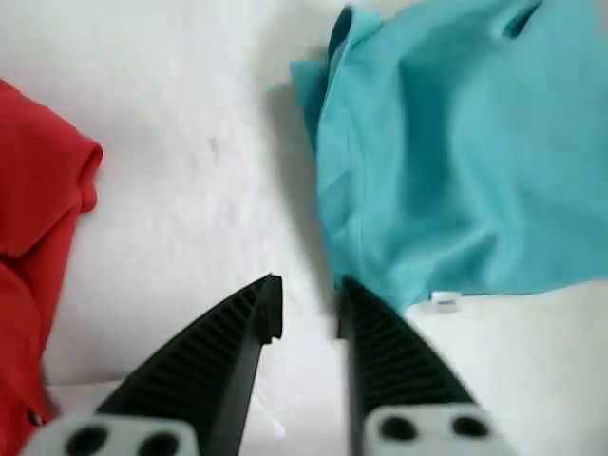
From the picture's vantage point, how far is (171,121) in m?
0.205

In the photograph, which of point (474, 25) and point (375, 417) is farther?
point (474, 25)

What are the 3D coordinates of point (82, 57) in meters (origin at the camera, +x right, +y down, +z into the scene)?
(-0.102, -0.078, 0.198)

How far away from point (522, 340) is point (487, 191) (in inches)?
3.45

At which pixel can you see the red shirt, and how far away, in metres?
(38, 228), 0.190 metres

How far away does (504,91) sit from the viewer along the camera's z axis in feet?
0.630

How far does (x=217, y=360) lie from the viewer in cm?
9.5

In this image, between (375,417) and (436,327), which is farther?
(436,327)

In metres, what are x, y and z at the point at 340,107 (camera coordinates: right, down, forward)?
(0.017, -0.055, 0.196)

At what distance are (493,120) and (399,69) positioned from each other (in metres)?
0.049

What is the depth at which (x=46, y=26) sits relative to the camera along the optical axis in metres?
0.194

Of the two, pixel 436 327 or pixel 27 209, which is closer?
pixel 27 209

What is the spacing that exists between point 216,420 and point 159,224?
0.159 meters

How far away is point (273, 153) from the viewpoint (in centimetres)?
20.7

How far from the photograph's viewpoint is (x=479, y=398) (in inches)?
9.55

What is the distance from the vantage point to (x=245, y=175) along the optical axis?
211 millimetres

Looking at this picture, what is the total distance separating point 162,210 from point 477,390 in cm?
19.8

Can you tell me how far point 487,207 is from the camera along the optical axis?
0.204 metres
